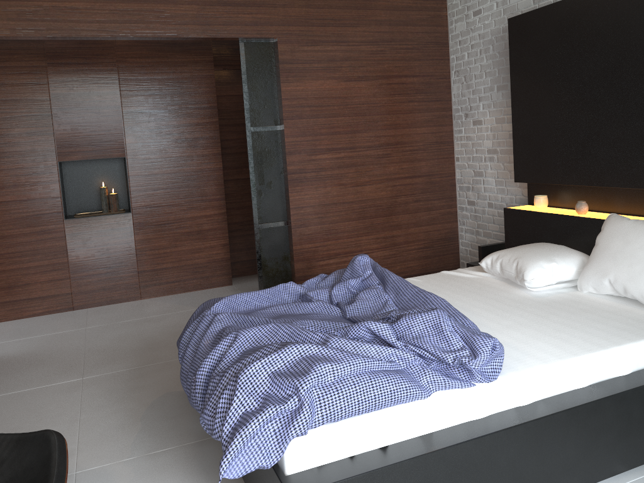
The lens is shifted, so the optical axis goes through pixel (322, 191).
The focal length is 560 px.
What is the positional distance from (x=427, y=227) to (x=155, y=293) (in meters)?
2.53

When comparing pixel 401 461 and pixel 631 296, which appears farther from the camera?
pixel 631 296

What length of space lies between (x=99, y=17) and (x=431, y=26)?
8.44 ft

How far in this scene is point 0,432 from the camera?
107 inches

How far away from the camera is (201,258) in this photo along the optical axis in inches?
206

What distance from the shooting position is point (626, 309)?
255 cm

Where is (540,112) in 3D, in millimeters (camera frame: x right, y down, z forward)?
(1399, -510, 3555)

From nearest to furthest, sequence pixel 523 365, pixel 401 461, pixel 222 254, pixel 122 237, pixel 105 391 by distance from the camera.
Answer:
1. pixel 401 461
2. pixel 523 365
3. pixel 105 391
4. pixel 122 237
5. pixel 222 254

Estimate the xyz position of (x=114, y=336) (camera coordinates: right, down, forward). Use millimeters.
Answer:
(-1517, 1057, 4055)

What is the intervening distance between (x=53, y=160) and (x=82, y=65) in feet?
2.80

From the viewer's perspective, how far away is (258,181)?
13.9ft

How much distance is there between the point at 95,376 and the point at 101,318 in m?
1.29

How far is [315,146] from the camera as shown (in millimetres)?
4282

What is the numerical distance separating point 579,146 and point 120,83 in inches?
147

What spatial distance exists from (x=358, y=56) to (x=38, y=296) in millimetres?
3358

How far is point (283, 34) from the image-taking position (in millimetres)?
4137

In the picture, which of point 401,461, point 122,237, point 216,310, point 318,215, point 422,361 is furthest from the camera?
point 122,237

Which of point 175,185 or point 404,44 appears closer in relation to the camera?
point 404,44

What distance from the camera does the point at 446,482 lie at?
172cm

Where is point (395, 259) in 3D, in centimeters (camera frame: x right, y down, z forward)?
(61, 56, 460)

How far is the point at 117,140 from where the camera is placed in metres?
4.90

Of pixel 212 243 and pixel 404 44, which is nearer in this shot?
pixel 404 44

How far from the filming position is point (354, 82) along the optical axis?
437cm
